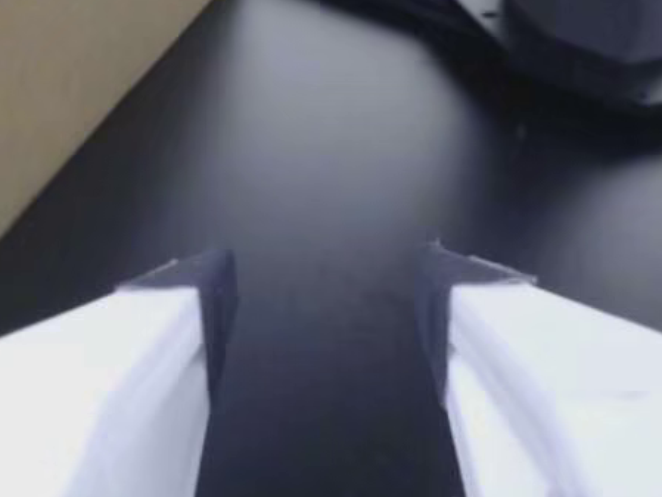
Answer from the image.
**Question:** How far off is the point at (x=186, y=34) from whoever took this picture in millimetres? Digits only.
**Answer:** 536

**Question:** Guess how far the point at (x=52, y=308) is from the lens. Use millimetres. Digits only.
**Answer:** 389

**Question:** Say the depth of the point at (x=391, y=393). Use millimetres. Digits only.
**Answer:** 390

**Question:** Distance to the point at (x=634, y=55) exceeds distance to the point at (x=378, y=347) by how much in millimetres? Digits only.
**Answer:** 156

